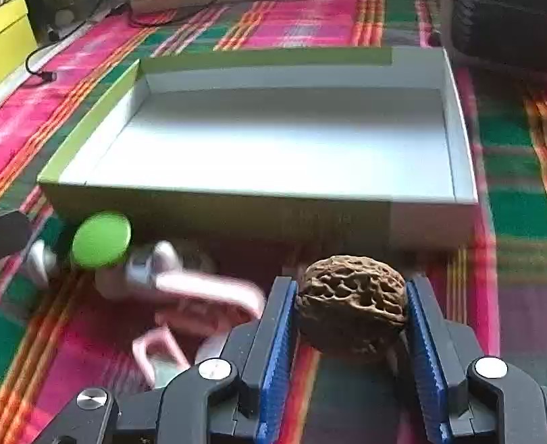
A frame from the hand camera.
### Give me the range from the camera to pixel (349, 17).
39.1 cm

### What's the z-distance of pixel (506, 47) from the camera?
25.1 cm

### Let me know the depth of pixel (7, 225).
15.7 cm

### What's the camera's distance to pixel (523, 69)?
25.4 cm

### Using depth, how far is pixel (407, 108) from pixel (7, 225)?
24.8 cm

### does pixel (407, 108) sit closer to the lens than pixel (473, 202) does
no

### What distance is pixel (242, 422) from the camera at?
7.0 cm

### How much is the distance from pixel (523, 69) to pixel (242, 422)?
30.5 cm

